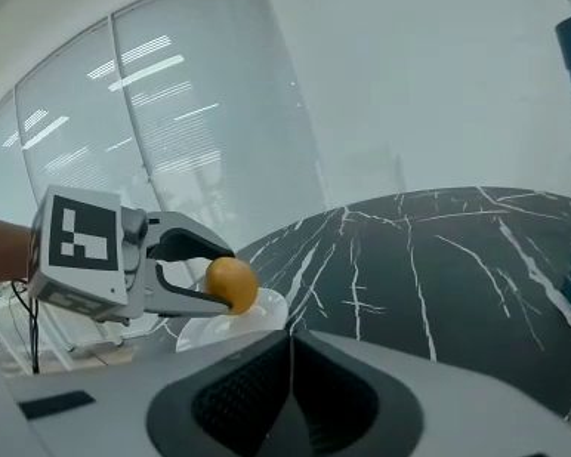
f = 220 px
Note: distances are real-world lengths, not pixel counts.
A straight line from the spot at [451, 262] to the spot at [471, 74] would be 592 mm long.
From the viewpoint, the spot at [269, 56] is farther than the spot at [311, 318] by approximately 932 mm.
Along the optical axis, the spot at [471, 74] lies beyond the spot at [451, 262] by 174 mm.
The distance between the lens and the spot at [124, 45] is 1065 mm.
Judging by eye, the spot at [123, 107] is 1184 mm from the camera.
